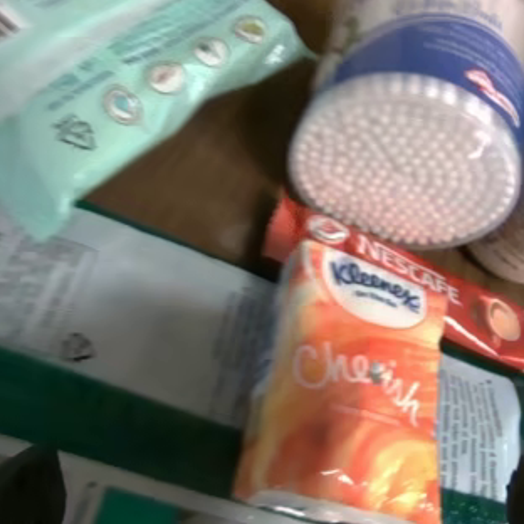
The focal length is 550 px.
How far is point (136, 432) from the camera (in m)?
0.143
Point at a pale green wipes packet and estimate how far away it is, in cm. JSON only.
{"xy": [51, 74], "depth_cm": 16.1}
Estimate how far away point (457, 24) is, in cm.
16.4
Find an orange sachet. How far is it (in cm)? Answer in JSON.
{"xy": [340, 461], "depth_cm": 13.3}
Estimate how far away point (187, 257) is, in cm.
17.2
